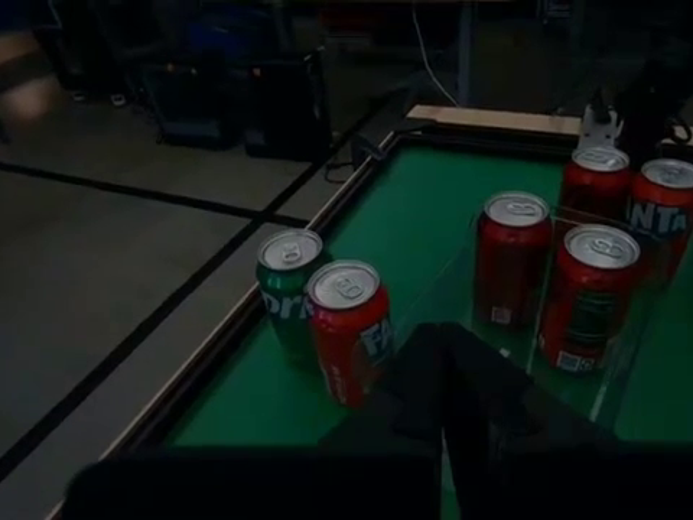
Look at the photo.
Q1. Which side edge of the image does the red soda can @ (594, 280) manage to be nearer to than the green can @ (292, 253), left or right?
A1. Right

Q2. Dragging the mouse pointer from the green can @ (292, 253) to the red soda can @ (594, 280) in this image, which way would it move, left or right?
A2. Right

